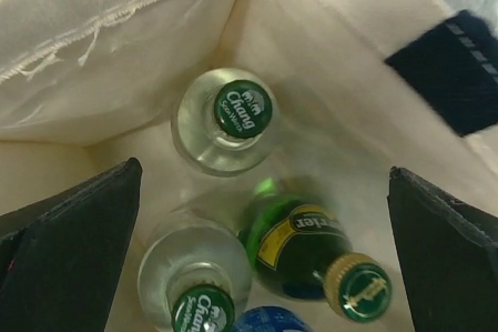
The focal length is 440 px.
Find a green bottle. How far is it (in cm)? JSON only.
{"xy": [300, 252], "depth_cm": 23.3}
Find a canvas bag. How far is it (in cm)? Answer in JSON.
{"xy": [56, 80], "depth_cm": 13.9}
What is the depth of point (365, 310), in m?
0.182
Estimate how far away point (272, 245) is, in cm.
25.2
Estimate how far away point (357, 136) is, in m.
0.214
